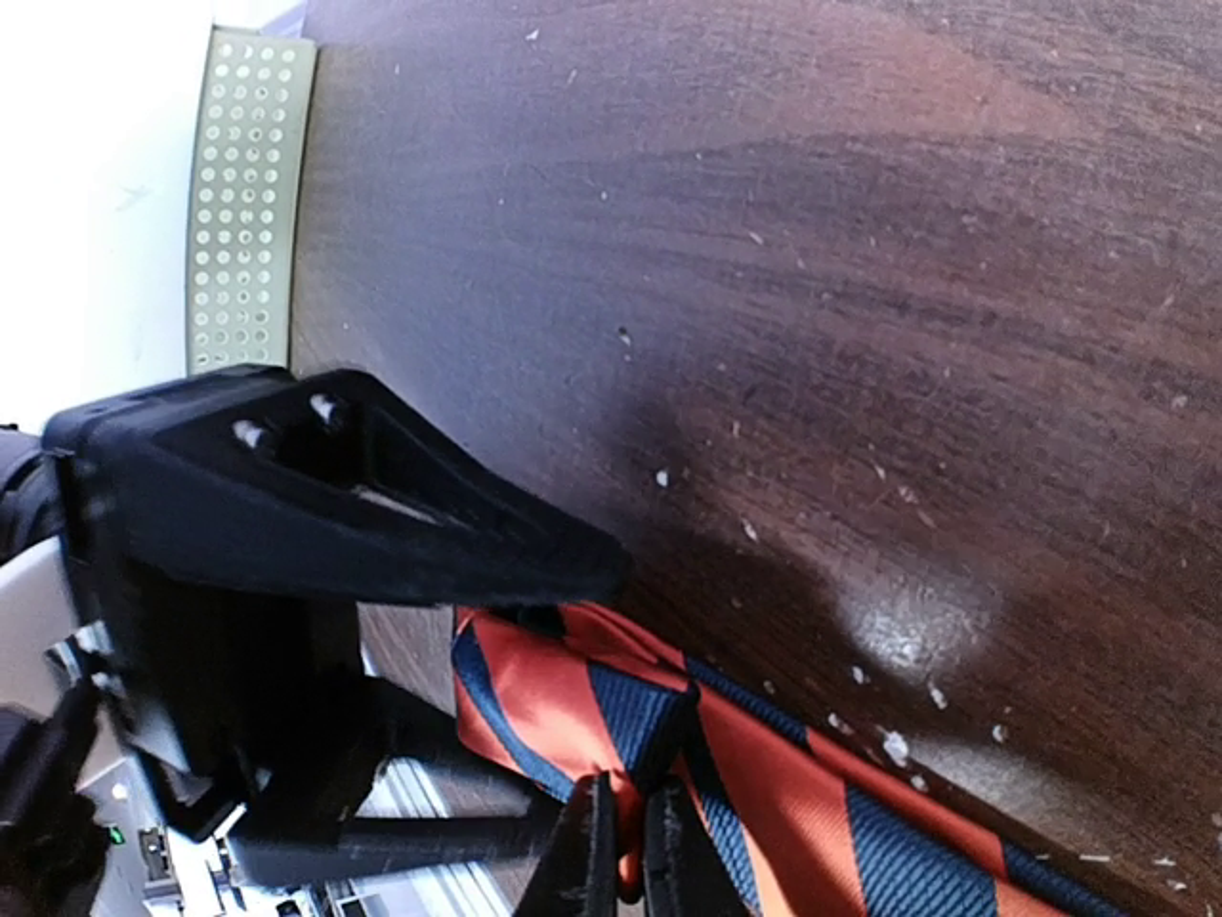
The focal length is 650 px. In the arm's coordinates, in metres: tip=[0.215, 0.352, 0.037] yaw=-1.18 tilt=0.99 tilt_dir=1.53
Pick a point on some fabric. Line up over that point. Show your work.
Fabric: at (575, 692)
Where the gripper would land: (740, 753)
Gap right in the image: about -0.011 m
Gap up in the image: about 0.016 m
Image right, in the arm's axes = (cos(yaw), sin(yaw)) = (cos(-1.18), sin(-1.18)) = (0.381, -0.925)
Image up, in the arm's axes = (-sin(yaw), cos(yaw)) = (0.925, 0.381)
Move = gap right * image right + gap up * image up = -0.011 * (0.381, -0.925) + 0.016 * (0.925, 0.381) = (0.011, 0.016) m
Target = tip + move = (0.215, 0.352) + (0.011, 0.016) = (0.226, 0.368) m
Length of the move = sqrt(0.011^2 + 0.016^2) = 0.019 m
Lined up already (within 0.02 m)? 0.019 < 0.02, so yes
